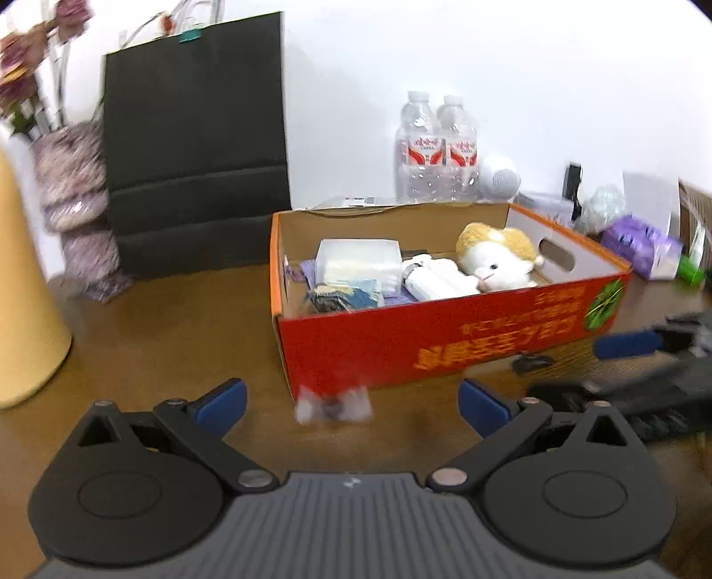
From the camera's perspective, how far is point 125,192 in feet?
1.113

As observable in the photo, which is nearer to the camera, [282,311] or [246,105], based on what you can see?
[282,311]

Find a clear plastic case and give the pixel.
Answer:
(358, 261)

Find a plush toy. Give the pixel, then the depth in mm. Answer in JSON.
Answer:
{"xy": [494, 261], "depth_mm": 309}

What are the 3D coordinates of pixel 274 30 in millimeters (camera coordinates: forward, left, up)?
(286, 94, 314)

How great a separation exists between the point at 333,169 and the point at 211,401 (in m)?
0.460

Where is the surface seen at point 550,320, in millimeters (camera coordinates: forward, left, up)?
(236, -158, -16)

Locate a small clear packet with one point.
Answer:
(334, 403)

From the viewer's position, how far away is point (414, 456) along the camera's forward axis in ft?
0.593

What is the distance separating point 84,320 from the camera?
0.303 meters

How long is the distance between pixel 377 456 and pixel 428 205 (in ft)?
1.045

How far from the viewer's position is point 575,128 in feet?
1.697

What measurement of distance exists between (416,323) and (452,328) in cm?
2.9

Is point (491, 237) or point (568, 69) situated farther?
point (568, 69)

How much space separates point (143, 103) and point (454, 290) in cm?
42.0

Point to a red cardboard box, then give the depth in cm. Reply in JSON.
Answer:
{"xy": [445, 343], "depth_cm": 21.7}

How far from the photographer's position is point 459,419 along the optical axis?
0.666 ft

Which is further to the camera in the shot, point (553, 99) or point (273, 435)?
point (553, 99)

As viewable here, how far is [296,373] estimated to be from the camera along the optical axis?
0.201 meters

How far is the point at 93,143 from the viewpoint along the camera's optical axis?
0.312 meters

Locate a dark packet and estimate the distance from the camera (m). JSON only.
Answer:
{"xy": [342, 295], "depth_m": 0.284}

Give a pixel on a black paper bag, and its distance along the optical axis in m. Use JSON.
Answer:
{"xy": [195, 142], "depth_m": 0.335}

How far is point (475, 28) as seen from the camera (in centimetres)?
40.0
